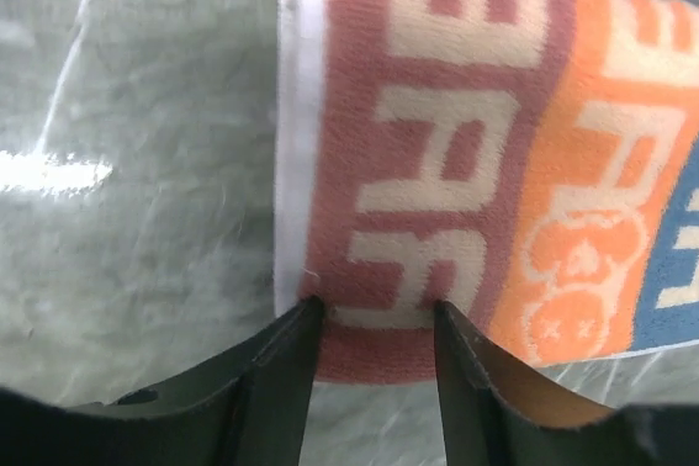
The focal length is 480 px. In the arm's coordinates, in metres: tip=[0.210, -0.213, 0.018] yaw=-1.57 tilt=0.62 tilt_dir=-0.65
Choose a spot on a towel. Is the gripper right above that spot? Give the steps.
Towel: at (546, 153)
Going straight down, the gripper lands at: (373, 309)
Gap right in the picture ≈ 0.051 m
Gap up in the picture ≈ 0.046 m
Picture right, in the arm's axes = (cos(yaw), sin(yaw)) = (cos(-1.57), sin(-1.57)) = (0.001, -1.000)
Picture up, in the arm's axes = (-sin(yaw), cos(yaw)) = (1.000, 0.001)
Move = gap right * picture right + gap up * picture up = 0.051 * (0.001, -1.000) + 0.046 * (1.000, 0.001) = (0.046, -0.051) m
Target = tip + move = (0.210, -0.213) + (0.046, -0.051) = (0.256, -0.264) m
Length of the move = sqrt(0.046^2 + (-0.051)^2) = 0.069 m
Lined up (within 0.02 m)? 0.069 >= 0.02, so no
